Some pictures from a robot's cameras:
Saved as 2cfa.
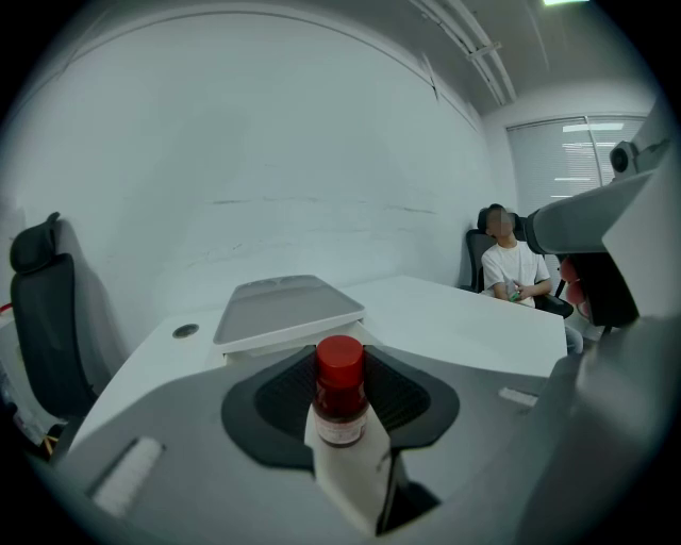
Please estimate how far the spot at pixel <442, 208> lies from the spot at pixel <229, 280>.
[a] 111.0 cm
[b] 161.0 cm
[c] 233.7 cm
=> a
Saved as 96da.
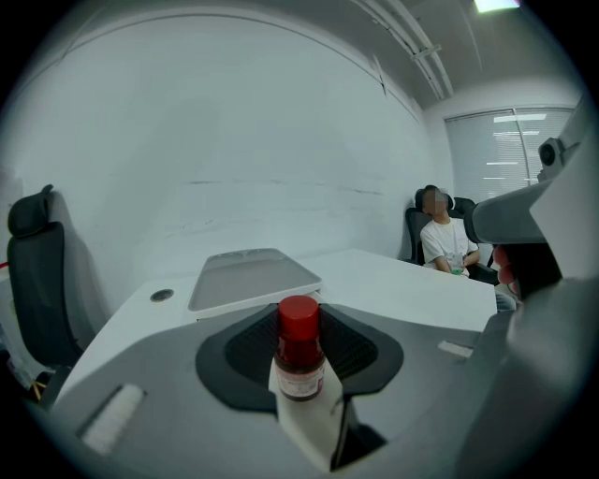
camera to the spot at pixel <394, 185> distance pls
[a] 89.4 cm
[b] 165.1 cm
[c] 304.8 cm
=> a
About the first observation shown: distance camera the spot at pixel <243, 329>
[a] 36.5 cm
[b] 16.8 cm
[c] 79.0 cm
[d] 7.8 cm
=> b
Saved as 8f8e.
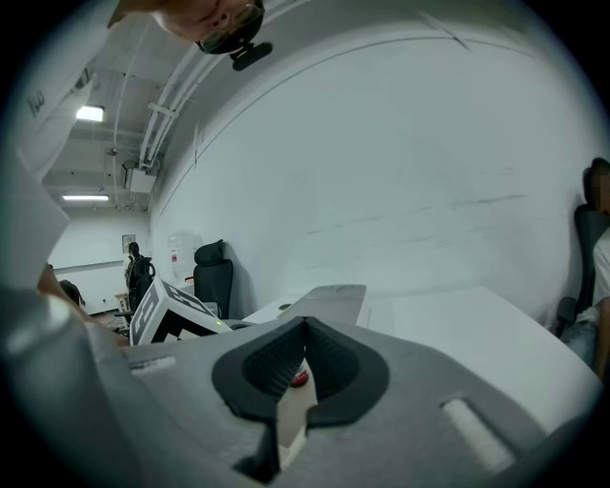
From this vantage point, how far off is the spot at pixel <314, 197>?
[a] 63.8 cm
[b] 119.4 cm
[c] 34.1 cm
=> a
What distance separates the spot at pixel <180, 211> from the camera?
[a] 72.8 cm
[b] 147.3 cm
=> b
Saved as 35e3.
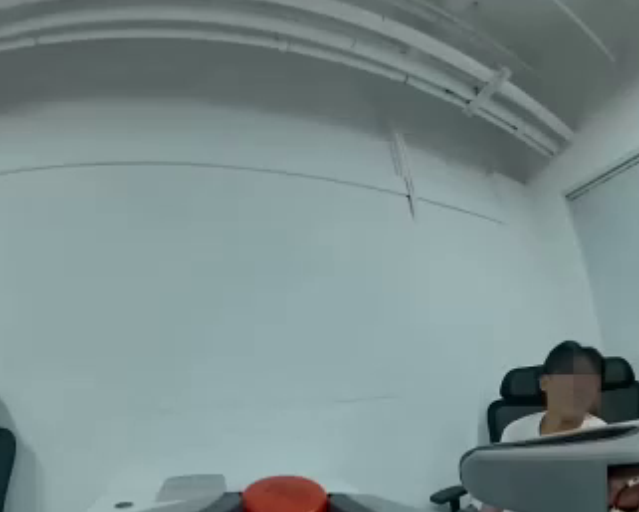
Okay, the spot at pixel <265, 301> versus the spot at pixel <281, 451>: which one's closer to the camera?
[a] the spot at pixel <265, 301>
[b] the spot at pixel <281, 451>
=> b
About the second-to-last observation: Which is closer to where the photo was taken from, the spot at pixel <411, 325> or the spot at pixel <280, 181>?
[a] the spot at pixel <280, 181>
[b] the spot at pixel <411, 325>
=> b
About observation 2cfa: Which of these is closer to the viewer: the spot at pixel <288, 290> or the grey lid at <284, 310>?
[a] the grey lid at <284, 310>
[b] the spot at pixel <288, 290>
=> a
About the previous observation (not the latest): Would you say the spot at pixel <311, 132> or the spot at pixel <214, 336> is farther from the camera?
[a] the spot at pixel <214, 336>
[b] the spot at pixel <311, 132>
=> b
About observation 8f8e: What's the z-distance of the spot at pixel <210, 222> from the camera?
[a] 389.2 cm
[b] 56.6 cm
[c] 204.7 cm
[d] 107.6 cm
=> d
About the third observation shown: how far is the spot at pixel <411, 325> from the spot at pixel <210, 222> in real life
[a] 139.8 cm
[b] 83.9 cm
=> a
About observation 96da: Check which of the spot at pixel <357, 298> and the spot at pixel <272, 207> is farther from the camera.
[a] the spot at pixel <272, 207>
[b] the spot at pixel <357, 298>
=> a
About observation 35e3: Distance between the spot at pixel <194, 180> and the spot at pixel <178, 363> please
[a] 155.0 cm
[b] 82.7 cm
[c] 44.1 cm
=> b
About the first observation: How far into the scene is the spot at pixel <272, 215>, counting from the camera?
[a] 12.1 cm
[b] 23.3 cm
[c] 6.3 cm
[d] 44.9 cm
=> d
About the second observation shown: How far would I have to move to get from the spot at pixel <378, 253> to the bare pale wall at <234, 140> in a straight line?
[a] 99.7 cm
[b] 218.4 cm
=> a
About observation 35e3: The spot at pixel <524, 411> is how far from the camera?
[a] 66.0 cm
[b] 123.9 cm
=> b
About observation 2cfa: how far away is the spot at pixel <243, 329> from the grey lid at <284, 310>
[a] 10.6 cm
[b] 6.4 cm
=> b
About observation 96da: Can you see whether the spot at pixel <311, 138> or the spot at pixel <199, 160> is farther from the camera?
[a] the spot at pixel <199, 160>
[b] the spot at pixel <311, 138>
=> b
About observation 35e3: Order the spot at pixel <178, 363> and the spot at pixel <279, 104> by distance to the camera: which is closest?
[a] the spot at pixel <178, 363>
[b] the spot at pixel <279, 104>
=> a
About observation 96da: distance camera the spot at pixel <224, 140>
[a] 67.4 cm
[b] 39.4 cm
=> b
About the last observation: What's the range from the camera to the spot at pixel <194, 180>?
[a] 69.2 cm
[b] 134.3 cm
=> b
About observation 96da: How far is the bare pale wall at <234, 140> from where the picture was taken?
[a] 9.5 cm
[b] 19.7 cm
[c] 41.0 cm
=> c
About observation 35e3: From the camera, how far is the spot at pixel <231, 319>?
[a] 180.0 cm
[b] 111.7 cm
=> b
